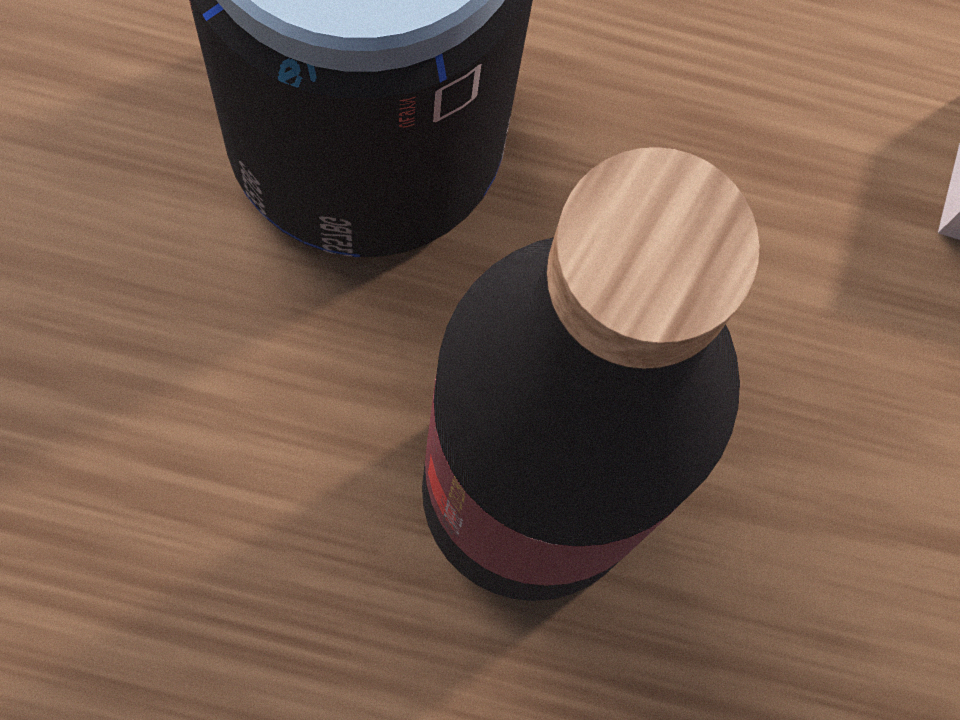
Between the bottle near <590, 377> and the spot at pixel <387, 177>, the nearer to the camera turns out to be the bottle near <590, 377>.
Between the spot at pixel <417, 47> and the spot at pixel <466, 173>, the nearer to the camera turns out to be the spot at pixel <417, 47>.
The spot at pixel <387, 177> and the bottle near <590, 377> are 15.2cm apart.
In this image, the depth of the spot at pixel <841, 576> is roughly 49.3cm.
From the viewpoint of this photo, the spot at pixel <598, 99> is 52.0cm away.
